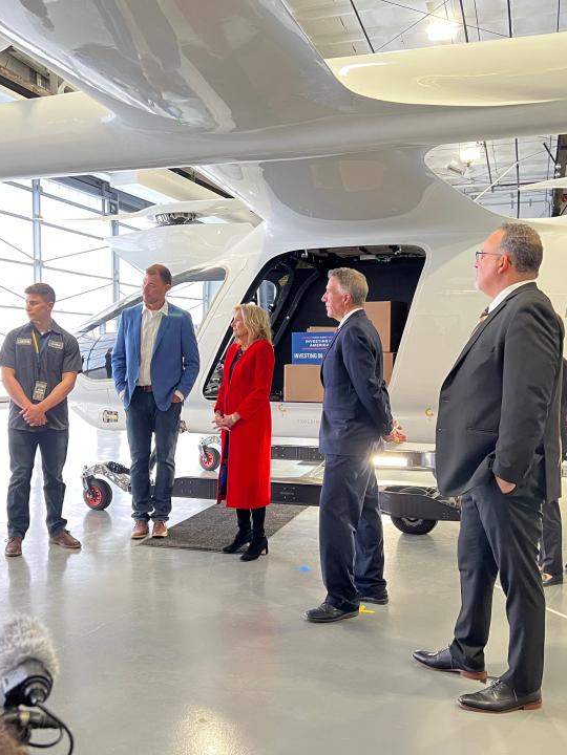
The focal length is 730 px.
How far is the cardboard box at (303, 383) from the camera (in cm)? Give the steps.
Opposite edges: (282, 389), (323, 389)
Actual span ≈ 30.8 cm
Span in pixels = 323 − 282 = 41 px
Depth = focal length × actual span / span in pixels = 730 × 30.8 / 41 = 548.4 cm
